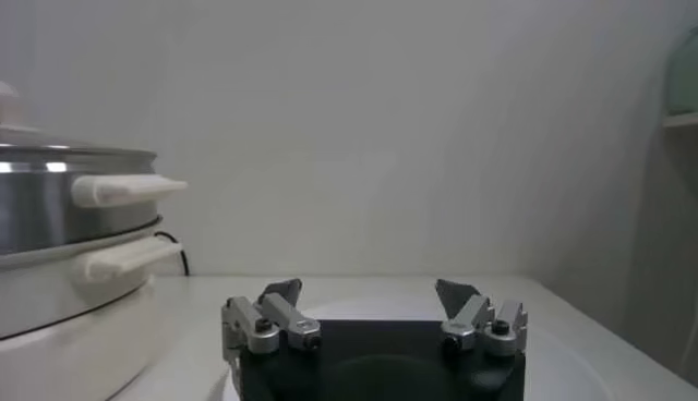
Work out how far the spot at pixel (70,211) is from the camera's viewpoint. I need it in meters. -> Roughly 0.271 meters.
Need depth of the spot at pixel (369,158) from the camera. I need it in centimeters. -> Roughly 64.2 centimeters.
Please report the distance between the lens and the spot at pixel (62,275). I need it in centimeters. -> Roughly 27.0 centimeters.
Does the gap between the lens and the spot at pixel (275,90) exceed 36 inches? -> No.
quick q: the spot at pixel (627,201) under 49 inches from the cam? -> Yes.
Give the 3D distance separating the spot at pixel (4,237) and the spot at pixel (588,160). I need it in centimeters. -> Roughly 78.4 centimeters.
